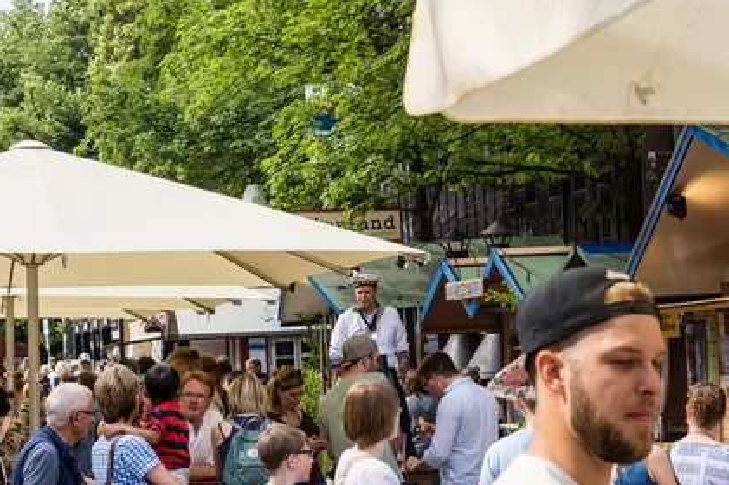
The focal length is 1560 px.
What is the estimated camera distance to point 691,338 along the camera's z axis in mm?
16365

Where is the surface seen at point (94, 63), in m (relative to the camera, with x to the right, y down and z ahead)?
(-9.42, -6.25, 54.55)

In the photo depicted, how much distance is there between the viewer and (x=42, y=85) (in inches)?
2313

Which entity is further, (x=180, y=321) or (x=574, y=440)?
(x=180, y=321)

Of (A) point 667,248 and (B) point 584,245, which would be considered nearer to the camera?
(A) point 667,248

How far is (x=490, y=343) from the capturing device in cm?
2429

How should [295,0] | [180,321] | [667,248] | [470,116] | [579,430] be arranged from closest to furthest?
[579,430], [470,116], [667,248], [295,0], [180,321]

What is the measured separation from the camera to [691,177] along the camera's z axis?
45.7ft

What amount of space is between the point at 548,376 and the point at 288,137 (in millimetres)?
22447

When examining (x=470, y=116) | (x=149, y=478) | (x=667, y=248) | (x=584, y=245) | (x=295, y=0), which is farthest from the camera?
(x=295, y=0)

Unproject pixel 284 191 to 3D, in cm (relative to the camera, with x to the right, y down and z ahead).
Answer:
(-126, -81, 2466)

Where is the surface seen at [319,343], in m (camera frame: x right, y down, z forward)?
(-0.84, 1.89, 29.12)

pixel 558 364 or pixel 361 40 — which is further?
pixel 361 40

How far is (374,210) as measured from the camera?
22.6m

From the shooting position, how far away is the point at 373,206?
2269 cm

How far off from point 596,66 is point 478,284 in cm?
1459

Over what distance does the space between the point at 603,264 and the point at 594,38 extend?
13.9 metres

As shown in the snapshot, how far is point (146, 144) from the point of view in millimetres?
33803

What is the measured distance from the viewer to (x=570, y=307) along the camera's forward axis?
326 centimetres

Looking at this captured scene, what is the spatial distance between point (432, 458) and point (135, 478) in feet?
12.5

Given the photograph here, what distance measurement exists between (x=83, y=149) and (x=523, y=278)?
26.0 metres

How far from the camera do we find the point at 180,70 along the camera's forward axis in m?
29.2

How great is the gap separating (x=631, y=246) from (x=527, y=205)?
39.2ft
